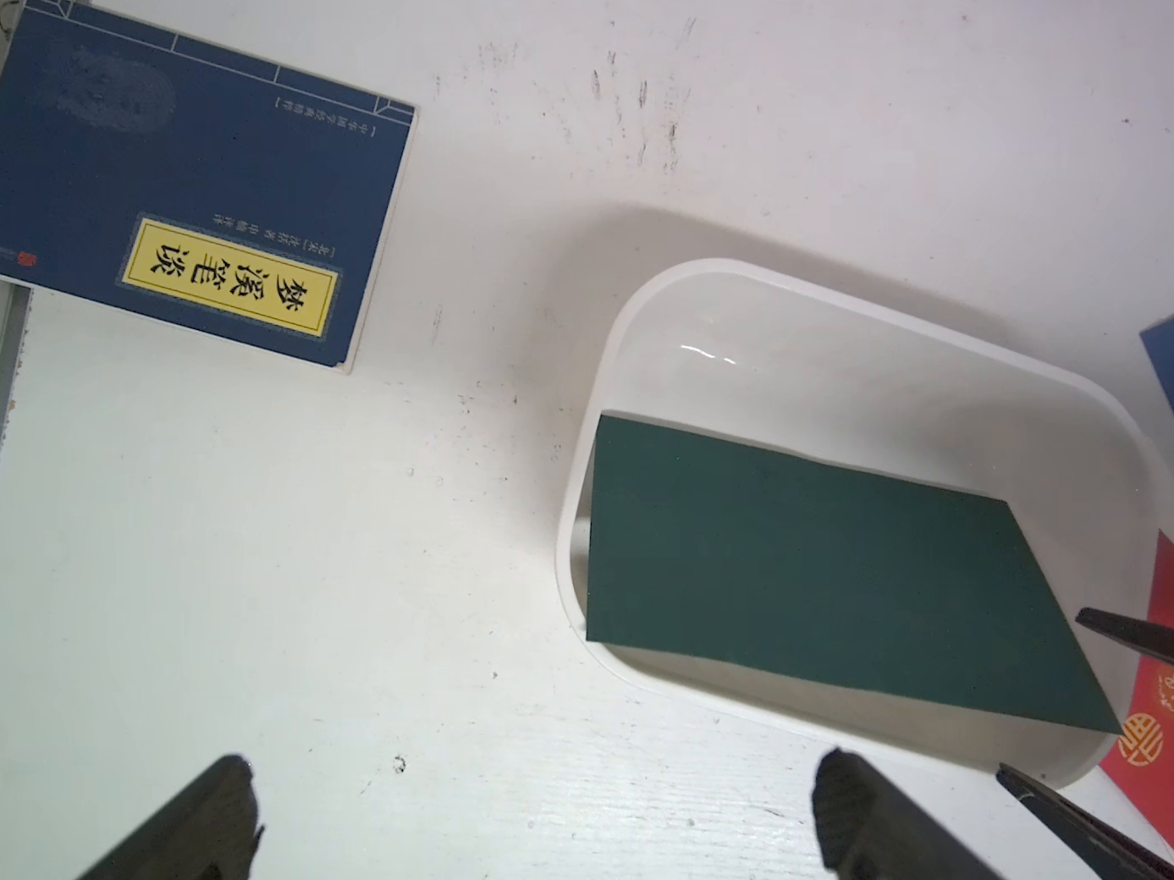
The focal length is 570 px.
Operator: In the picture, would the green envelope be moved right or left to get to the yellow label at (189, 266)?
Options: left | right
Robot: left
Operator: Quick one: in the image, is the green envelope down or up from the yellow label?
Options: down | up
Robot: down
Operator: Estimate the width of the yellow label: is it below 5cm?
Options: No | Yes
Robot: Yes
